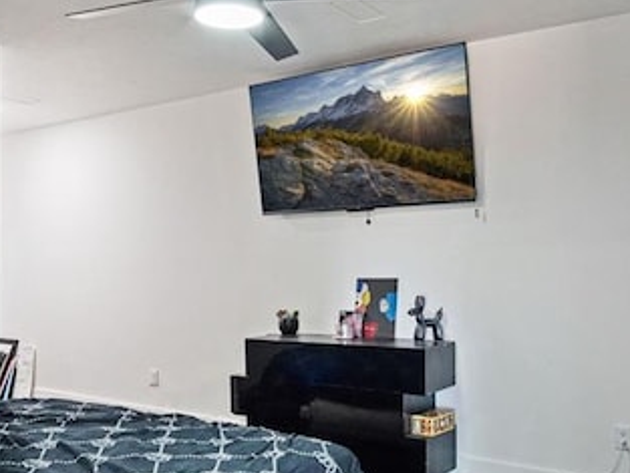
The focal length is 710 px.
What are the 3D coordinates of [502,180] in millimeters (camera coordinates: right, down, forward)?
(1066, -316, 4086)

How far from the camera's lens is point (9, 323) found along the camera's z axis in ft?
21.2

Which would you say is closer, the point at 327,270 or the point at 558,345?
the point at 558,345

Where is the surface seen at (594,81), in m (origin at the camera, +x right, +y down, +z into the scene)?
(1.47, -0.81, 3.80)

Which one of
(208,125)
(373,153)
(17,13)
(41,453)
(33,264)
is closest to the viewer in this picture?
(41,453)

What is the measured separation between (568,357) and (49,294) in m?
4.40

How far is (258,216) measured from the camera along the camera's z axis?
199 inches

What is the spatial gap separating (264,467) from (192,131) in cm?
345

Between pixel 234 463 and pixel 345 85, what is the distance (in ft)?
8.64

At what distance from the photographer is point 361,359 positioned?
4.06 m

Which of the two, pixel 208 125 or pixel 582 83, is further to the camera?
pixel 208 125

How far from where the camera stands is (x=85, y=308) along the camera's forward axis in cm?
594

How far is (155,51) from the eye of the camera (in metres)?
4.23

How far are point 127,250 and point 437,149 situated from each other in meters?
2.77

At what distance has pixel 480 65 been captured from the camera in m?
4.15

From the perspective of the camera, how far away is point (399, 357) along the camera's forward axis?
3.94 metres

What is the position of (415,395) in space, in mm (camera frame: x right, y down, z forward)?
(556, 884, 3896)

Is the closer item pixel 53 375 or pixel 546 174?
pixel 546 174

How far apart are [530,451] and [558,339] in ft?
2.14

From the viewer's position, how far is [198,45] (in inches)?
162

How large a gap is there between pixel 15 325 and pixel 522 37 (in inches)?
196

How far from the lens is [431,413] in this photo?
398cm

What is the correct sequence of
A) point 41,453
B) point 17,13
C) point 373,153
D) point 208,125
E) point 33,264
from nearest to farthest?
point 41,453, point 17,13, point 373,153, point 208,125, point 33,264
